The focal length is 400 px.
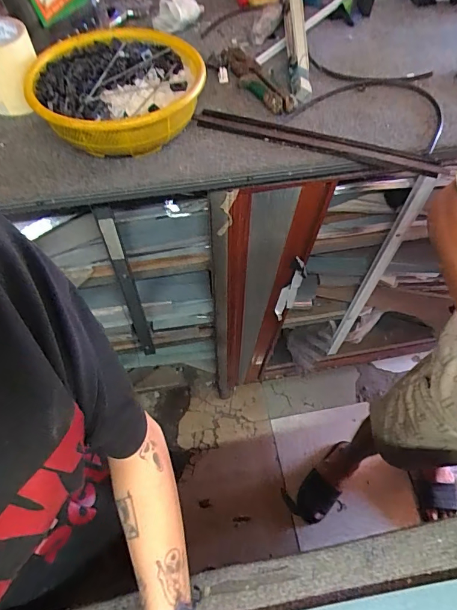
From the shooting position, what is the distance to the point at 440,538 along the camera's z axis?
1.316 feet

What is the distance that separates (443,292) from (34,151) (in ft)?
3.483

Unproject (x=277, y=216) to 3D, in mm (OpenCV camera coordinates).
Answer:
(88, -158, 713)

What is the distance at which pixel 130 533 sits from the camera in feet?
1.131

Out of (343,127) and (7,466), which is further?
(343,127)

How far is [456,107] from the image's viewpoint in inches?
25.26

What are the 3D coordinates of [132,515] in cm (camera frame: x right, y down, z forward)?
(-8.4, 18.3, 34.8)

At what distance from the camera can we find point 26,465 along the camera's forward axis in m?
0.245

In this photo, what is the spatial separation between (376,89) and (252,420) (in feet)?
3.807

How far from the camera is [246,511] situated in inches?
52.76

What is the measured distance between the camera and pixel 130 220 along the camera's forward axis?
2.251ft

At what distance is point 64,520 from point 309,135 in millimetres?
578

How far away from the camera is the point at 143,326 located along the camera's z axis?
99.5cm

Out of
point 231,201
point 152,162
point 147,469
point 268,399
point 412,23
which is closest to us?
point 147,469

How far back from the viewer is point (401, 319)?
53.70 inches

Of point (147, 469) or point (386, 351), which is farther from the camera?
point (386, 351)

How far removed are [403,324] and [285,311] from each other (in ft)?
2.028

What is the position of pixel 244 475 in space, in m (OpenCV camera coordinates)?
(0.056, 0.603, 1.409)

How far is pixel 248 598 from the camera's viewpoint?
1.232ft

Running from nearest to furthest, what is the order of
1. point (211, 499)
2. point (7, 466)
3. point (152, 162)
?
1. point (7, 466)
2. point (152, 162)
3. point (211, 499)

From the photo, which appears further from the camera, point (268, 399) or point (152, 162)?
point (268, 399)

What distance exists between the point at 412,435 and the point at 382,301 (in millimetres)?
503

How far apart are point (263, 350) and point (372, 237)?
0.476 metres
